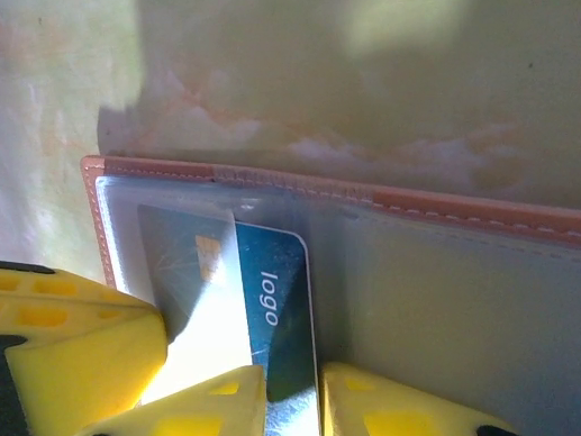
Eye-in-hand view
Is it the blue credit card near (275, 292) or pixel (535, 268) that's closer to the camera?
Pixel (535, 268).
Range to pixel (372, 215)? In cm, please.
Approx. 8.0cm.
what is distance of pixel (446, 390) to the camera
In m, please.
Approx. 0.081m.
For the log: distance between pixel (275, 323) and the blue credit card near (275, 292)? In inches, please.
Approx. 0.3in.
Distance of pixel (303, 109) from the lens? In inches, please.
Approx. 3.2in.
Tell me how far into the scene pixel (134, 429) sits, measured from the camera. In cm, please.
Approx. 6.5cm.
